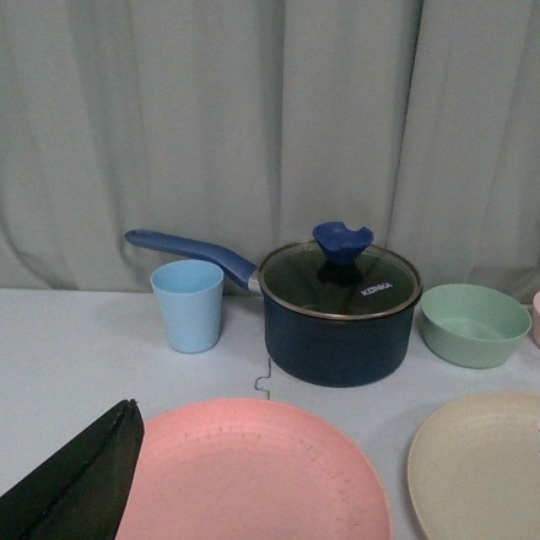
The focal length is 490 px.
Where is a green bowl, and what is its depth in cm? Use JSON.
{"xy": [474, 325], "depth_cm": 60.3}
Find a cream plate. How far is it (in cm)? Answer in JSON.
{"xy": [487, 512], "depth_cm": 37.4}
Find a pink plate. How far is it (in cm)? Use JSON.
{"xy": [253, 493], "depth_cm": 38.8}
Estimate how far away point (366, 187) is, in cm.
55.1
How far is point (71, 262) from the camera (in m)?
0.620
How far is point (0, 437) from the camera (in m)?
0.440
